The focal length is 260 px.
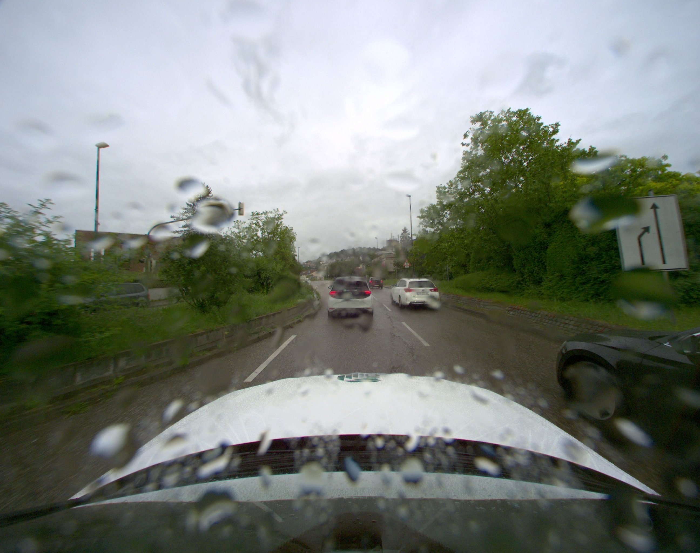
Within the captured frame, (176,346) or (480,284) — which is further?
(480,284)

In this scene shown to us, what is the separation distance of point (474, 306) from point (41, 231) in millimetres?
12527

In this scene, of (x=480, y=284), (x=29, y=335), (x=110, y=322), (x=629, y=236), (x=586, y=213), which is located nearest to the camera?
(x=29, y=335)

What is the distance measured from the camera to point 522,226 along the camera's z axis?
36.5ft

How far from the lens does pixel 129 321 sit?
4.79m

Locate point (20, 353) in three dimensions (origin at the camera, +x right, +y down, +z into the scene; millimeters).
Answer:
(-4082, 949, 3194)

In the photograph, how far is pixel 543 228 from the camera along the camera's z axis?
1050 centimetres

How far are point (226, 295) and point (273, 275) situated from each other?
5454 mm

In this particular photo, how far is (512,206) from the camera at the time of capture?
12.3 m

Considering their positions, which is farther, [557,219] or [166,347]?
[557,219]

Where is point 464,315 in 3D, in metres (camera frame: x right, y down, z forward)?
(4.26, 1.54, 10.14)

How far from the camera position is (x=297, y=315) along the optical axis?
32.0 ft

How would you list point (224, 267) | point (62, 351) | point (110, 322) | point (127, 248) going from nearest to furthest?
point (62, 351), point (110, 322), point (127, 248), point (224, 267)

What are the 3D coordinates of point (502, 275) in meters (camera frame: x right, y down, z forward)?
(7.29, 0.03, 12.92)

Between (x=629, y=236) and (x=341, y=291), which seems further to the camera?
(x=341, y=291)

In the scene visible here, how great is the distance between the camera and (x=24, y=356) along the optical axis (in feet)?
10.6

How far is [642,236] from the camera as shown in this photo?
559 cm

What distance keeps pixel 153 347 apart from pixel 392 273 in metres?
65.0

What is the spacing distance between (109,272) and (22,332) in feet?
6.56

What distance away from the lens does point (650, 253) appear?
217 inches

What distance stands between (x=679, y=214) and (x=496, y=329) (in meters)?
5.40

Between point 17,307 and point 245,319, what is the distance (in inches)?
148

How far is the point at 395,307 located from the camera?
1285cm
